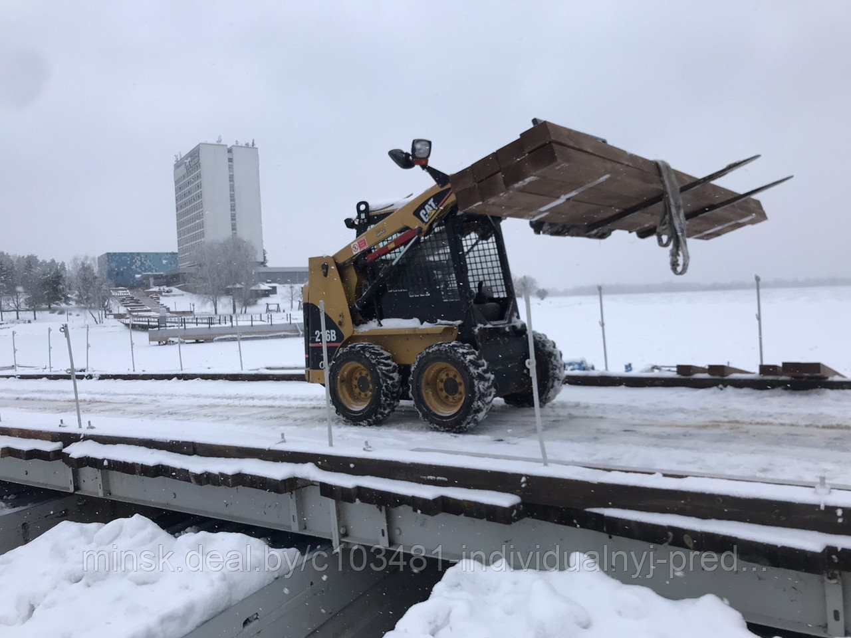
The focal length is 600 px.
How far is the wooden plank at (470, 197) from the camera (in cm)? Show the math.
Endpoints: (456, 203), (480, 196)
True size ≈ 19.6 cm
Size in pixels = √((480 − 456)² + (203 − 196)²) = 25 px
Depth = focal length × true size / size in pixels = 600 × 19.6 / 25 = 470.4 cm
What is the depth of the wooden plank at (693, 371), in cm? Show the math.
Endpoints: (676, 370), (707, 370)
True size ≈ 39.4 cm
Size in pixels = 707 − 676 = 31 px
Depth = focal length × true size / size in pixels = 600 × 39.4 / 31 = 762.6 cm
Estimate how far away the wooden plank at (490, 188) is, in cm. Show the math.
Endpoints: (479, 194), (504, 182)
True size ≈ 20.9 cm
Size in pixels = √((504 − 479)² + (194 − 182)²) = 28 px
Depth = focal length × true size / size in pixels = 600 × 20.9 / 28 = 447.9 cm
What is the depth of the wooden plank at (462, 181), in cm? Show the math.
Endpoints: (450, 184), (473, 173)
True size ≈ 20.5 cm
Size in pixels = √((473 − 450)² + (184 − 173)²) = 25 px
Depth = focal length × true size / size in pixels = 600 × 20.5 / 25 = 492.0 cm
